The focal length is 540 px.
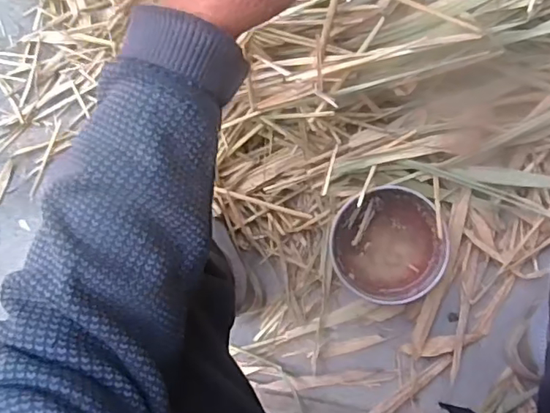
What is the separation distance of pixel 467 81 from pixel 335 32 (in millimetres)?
195

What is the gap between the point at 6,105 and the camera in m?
0.91

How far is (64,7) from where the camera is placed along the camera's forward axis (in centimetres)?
86.8

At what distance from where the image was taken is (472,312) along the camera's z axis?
80.3 centimetres

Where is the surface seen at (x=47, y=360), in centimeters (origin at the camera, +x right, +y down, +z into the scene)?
(-11.8, 8.0, 28.2)

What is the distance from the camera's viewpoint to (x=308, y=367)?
84.8 cm

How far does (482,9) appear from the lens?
1.935ft

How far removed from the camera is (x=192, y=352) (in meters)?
0.38

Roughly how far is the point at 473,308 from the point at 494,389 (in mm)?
123

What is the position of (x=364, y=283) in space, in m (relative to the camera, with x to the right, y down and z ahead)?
(0.134, 0.115, 0.812)

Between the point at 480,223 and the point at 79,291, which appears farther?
the point at 480,223

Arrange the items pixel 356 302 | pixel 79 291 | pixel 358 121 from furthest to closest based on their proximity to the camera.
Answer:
pixel 356 302 → pixel 358 121 → pixel 79 291

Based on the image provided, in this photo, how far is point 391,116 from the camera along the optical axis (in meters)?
0.75

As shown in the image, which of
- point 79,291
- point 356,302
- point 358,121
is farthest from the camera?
point 356,302

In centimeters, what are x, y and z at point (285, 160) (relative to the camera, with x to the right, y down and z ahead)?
(1.5, -6.6, 78.1)

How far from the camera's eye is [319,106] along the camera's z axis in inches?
26.80

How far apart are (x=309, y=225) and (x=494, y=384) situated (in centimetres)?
35.9

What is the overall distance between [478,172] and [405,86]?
17.2 centimetres

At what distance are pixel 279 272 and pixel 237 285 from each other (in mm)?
100

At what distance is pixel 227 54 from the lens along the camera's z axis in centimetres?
31.3

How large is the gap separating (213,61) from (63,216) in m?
0.12

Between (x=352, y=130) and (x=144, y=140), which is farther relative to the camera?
(x=352, y=130)

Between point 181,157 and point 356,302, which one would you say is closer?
point 181,157
